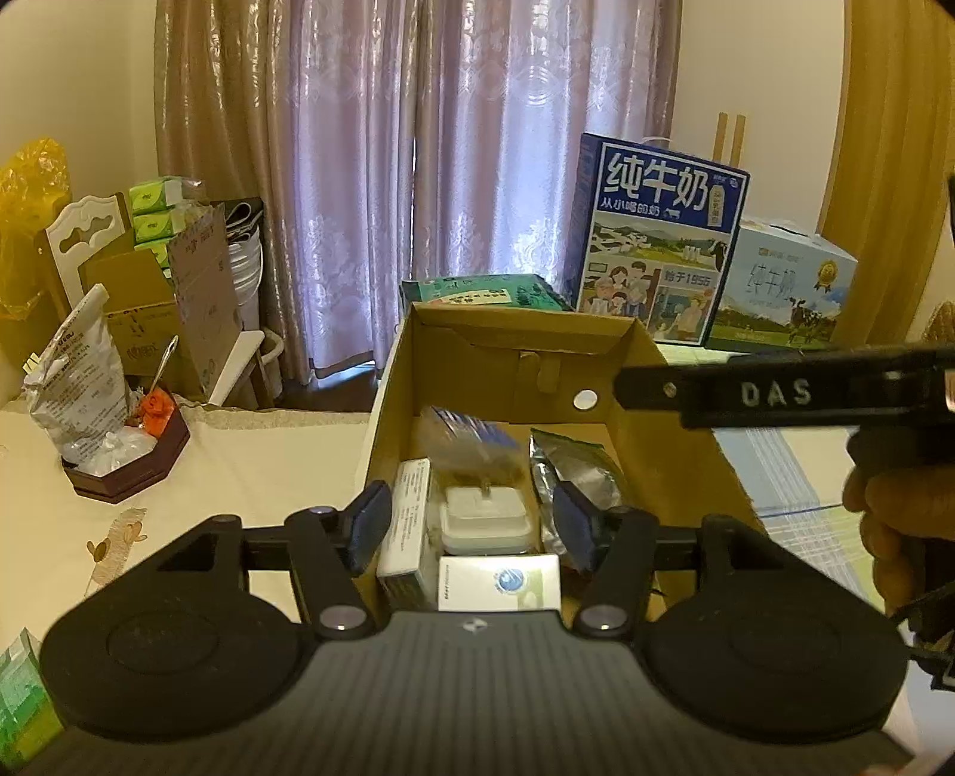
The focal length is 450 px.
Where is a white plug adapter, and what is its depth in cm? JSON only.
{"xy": [485, 518], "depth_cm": 31.1}
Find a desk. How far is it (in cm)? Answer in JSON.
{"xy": [239, 472], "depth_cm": 71.6}
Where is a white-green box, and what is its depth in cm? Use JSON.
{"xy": [500, 582], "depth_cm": 23.8}
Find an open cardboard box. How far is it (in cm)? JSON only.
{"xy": [677, 468], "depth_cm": 30.4}
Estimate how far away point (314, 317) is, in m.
1.599
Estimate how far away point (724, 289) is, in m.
0.568
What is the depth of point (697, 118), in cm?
102.6
